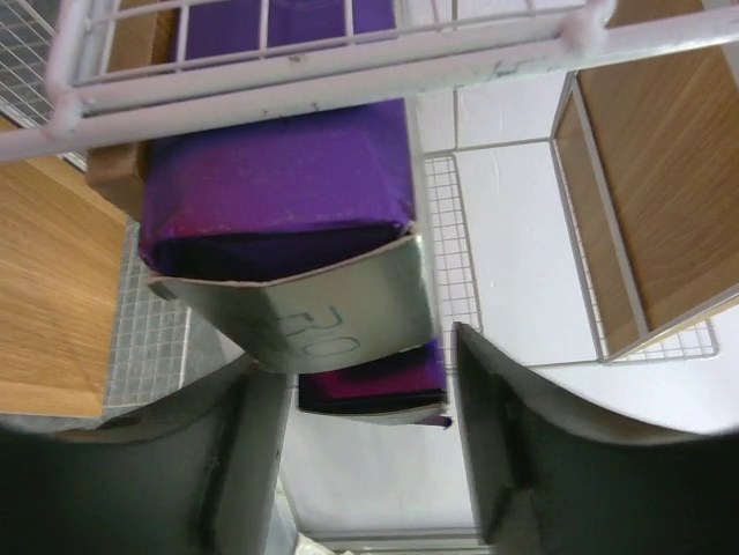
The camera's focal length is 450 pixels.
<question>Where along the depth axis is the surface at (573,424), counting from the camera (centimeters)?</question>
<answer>In this image, the depth of the surface at (573,424) is roughly 6.9 centimeters.</answer>
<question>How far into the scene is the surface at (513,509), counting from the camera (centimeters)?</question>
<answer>The z-distance from the camera to the surface at (513,509) is 8.4 centimeters.</answer>
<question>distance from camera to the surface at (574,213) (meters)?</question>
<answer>The distance from the camera to the surface at (574,213) is 0.357 meters.</answer>
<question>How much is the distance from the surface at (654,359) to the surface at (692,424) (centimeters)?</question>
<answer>The distance of the surface at (654,359) from the surface at (692,424) is about 45.7 centimeters.</answer>
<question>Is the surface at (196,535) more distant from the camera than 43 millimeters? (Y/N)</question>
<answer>Y</answer>
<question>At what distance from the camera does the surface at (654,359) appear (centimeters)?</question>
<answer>Seen from the camera, the surface at (654,359) lies at a depth of 31.9 centimeters.</answer>
